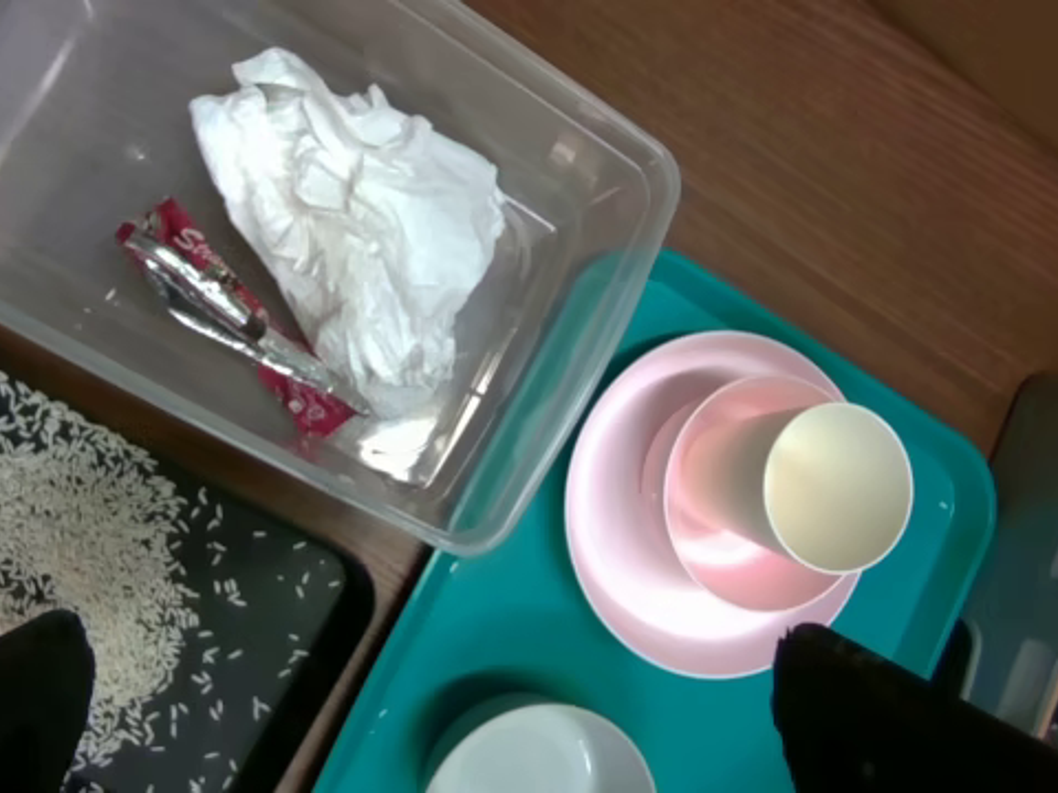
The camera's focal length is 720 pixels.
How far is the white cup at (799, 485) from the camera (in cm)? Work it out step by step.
Real span ≈ 7.0 cm
Edge pixels: (786, 412), (814, 569)
Apparent span = √((814 - 786)² + (569 - 412)²) = 159 px
Distance = focal length · real span / apparent span = 720 · 7.0 / 159 = 31.7 cm
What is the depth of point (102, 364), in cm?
25.9
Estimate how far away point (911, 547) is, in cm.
43.1
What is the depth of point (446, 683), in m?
0.373
